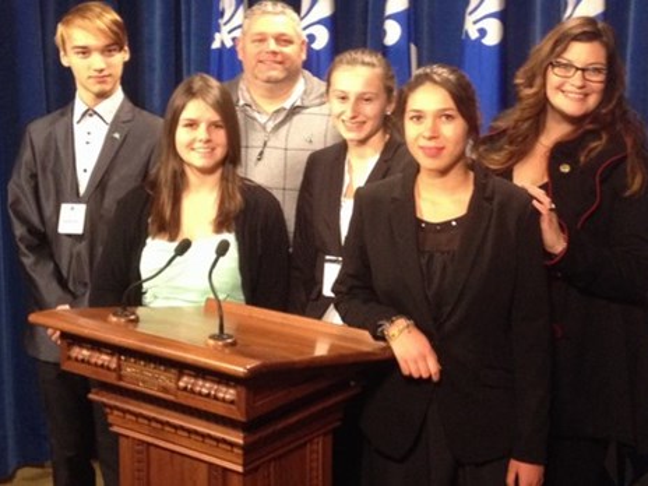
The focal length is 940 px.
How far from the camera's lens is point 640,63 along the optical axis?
281 centimetres

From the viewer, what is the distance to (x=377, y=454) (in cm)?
211

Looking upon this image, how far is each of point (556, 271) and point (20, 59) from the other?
245 centimetres

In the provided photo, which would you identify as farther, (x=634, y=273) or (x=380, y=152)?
(x=380, y=152)

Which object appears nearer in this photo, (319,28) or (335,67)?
(335,67)

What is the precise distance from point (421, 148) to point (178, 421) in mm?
749

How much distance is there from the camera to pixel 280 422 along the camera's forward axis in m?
1.83

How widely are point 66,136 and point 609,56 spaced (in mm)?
1718

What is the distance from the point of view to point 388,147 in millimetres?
2583

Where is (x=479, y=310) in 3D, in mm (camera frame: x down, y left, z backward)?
(143, -328, -1975)

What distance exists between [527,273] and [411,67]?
1435mm

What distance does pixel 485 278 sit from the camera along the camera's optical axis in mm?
1953

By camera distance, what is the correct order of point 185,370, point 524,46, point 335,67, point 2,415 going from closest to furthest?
point 185,370
point 335,67
point 524,46
point 2,415

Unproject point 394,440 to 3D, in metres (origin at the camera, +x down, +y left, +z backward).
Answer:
(0.43, -0.15, -2.04)

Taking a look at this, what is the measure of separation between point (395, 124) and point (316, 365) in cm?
98

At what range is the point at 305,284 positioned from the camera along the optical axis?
268 cm

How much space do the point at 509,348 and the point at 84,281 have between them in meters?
1.51

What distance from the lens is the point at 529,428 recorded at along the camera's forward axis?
1979mm

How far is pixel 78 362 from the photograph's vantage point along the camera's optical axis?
1948 mm

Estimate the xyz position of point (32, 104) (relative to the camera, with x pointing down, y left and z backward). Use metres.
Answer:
(-0.55, 1.15, -3.78)

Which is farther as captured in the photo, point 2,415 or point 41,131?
point 2,415

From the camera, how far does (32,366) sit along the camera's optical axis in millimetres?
3958

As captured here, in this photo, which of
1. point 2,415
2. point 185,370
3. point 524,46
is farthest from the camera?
point 2,415
